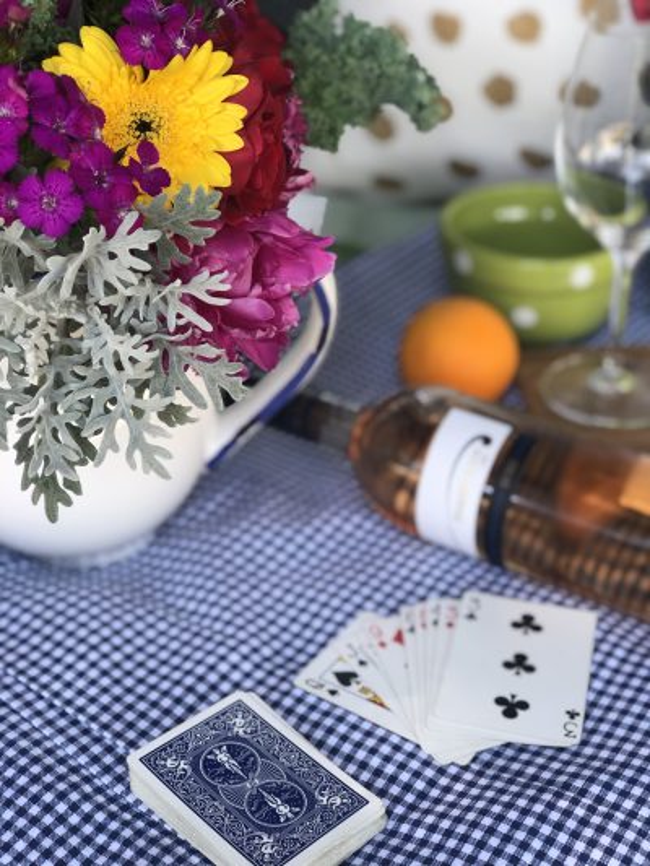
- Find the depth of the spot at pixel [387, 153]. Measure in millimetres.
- ~1502 mm
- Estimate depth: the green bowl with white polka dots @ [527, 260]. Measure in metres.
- ~1.249 m
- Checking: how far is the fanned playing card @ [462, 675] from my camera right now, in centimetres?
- ~99.9 cm
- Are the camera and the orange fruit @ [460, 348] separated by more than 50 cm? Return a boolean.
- true
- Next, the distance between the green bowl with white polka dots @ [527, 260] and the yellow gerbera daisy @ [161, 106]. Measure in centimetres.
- ~42.3 cm
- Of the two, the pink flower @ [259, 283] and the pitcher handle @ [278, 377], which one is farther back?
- the pitcher handle
